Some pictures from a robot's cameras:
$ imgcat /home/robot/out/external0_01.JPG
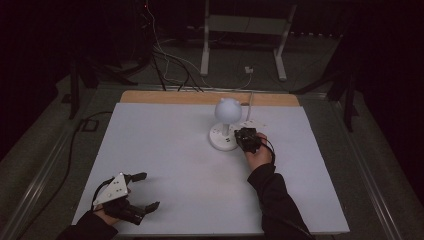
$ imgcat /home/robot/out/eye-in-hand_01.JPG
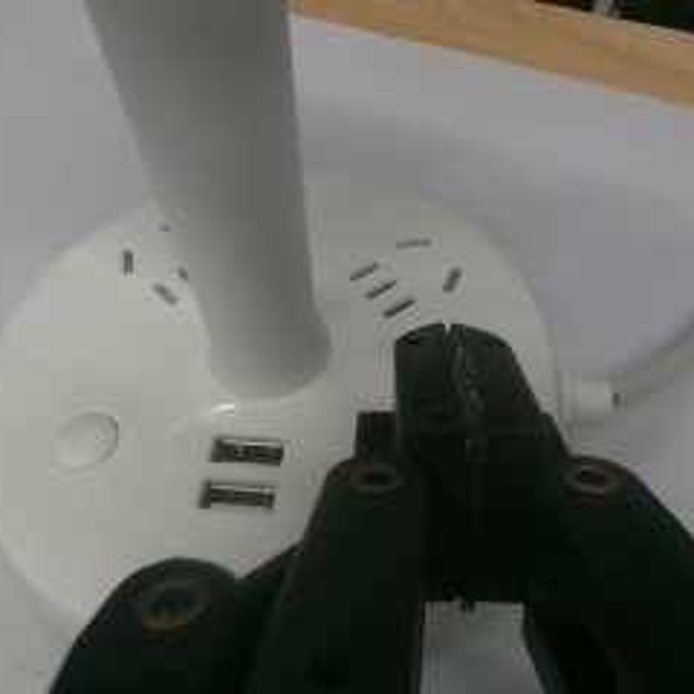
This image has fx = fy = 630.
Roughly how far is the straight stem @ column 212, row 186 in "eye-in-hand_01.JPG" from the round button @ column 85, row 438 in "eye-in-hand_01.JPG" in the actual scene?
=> Approx. 2.3 inches.
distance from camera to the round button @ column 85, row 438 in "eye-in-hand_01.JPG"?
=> Approx. 4.6 inches.
